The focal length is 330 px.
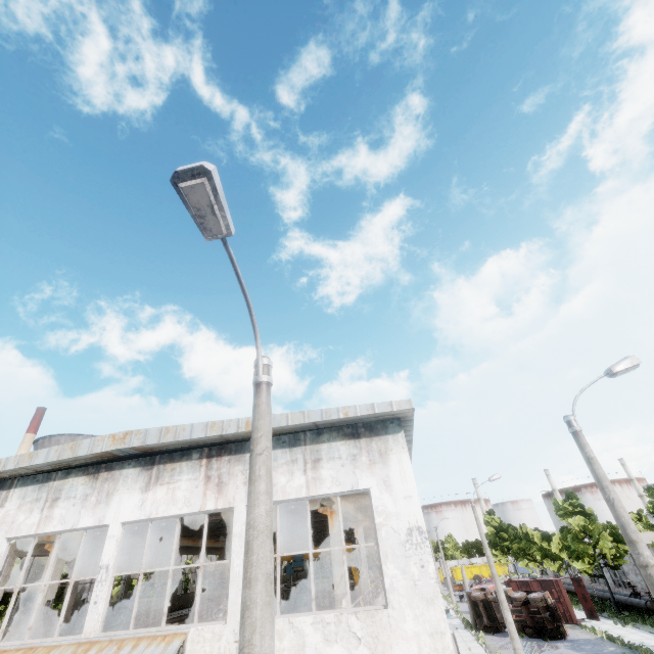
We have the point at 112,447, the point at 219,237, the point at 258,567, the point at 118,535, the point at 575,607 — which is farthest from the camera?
the point at 575,607

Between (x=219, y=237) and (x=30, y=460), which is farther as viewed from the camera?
(x=30, y=460)

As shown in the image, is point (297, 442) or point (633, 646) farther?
point (633, 646)

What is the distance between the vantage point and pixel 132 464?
36.6ft

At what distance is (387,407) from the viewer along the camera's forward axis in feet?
32.5

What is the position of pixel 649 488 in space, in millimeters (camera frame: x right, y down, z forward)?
(21460, 10781, 21766)

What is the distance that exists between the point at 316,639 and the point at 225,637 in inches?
91.0

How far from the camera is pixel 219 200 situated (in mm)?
3861

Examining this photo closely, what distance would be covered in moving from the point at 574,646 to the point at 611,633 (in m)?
4.83

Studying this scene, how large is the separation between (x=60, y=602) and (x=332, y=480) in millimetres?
28663

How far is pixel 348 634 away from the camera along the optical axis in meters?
7.70

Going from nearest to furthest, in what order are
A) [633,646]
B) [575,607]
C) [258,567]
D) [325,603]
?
1. [258,567]
2. [633,646]
3. [575,607]
4. [325,603]

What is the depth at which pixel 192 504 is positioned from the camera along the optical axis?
10039 mm

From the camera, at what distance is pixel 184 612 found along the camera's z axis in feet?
75.4

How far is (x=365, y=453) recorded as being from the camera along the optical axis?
9891mm

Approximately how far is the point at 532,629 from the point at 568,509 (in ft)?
38.6

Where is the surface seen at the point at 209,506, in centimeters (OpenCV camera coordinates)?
(-354, 543, 991)

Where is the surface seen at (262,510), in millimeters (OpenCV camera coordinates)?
(-729, 2060, 3672)

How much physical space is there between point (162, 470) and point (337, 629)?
6903mm

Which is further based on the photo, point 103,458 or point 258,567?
point 103,458

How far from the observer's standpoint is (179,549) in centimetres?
2622

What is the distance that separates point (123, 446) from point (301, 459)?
6.08m

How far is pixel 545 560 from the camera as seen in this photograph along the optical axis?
120 ft
